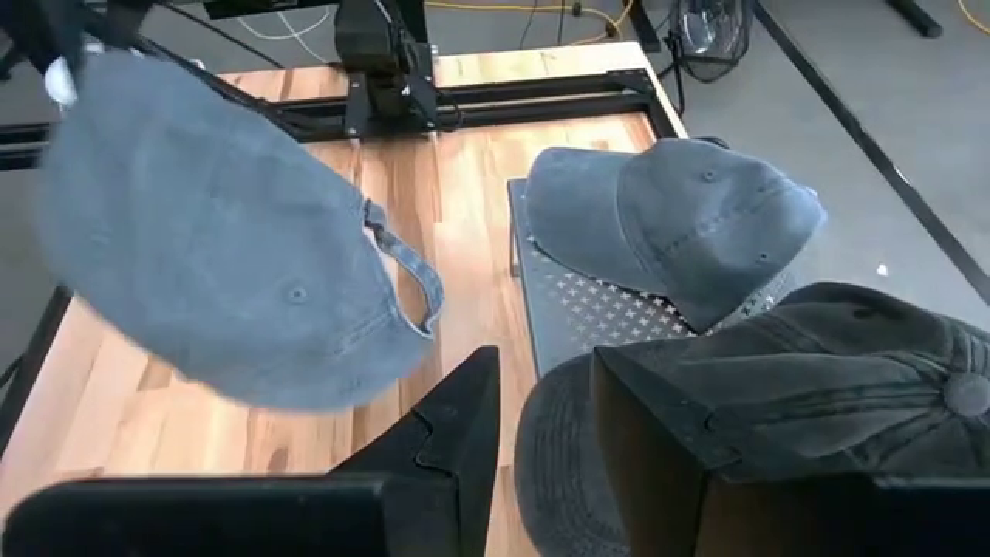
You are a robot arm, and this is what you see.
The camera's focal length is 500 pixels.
### Lateral shift needed to align the end effector with the dark hat at 837,372?
a: 134 mm to the left b: 134 mm to the right
b

### What vertical jog, in the gripper's own frame, puts the fingertips in line with the dark hat at 837,372?
a: 58 mm down b: 58 mm up
a

### If the end effector travels 200 mm straight along where it's pointed, does it stop short of the dark hat at 837,372?
a: No b: Yes
a

